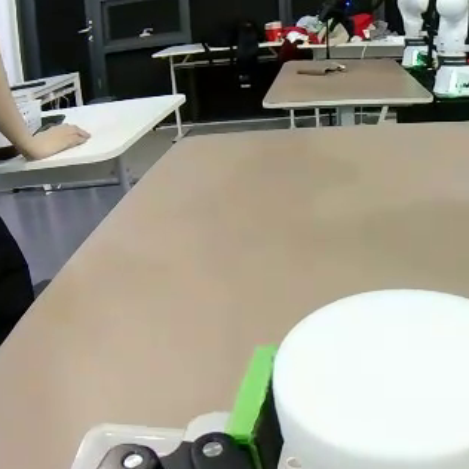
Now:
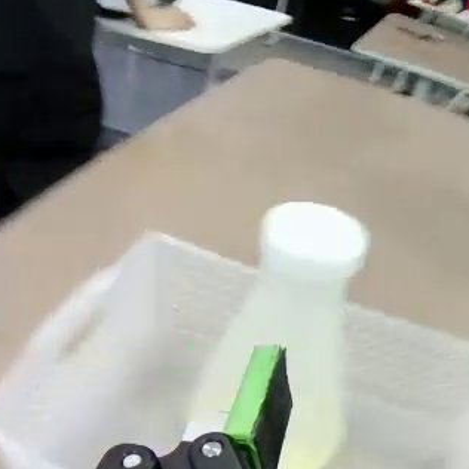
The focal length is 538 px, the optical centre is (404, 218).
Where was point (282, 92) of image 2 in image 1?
[206, 167]
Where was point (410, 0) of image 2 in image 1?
[298, 45]
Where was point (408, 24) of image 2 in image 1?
[307, 65]
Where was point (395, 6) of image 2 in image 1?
[286, 56]
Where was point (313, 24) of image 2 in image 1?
[214, 103]
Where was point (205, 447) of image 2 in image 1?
on the gripper
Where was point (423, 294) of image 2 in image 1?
out of view
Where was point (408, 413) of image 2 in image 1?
out of view
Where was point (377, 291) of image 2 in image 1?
hidden
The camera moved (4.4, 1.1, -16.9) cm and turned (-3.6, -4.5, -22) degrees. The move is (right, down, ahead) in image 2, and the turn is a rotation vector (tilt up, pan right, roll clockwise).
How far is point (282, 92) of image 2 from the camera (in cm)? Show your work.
Match in image 1: (206, 167)
Lens distortion: too large to triangulate
Depth ~ 93.9 cm
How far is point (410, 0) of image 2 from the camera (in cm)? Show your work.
Match in image 1: (298, 45)
Lens distortion: too large to triangulate
Depth ~ 370.0 cm
